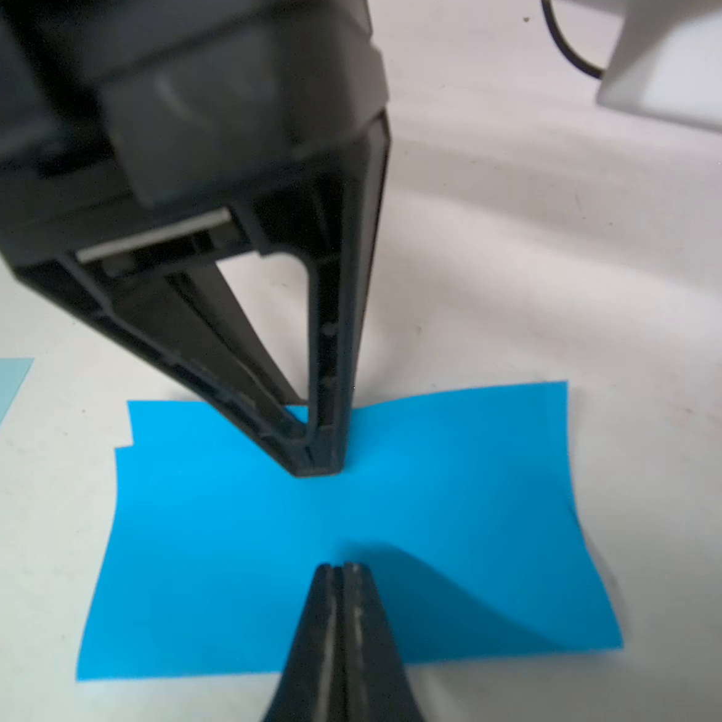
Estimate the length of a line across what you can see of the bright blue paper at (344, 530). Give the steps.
True span: about 12.1 cm
Edge pixels: (110, 541), (576, 520)
Apparent span = sqrt((576 - 110)^2 + (541 - 520)^2) = 466 px
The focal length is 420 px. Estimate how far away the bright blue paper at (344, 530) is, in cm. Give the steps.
Distance from the camera = focal length * true span / apparent span = 420 * 12.1 / 466 = 10.9 cm
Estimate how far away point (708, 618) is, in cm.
9.2
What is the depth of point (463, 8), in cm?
27.6
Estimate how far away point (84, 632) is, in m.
0.101
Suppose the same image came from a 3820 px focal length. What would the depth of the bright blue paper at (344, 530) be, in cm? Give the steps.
Distance from the camera = focal length * true span / apparent span = 3820 * 12.1 / 466 = 99.2 cm
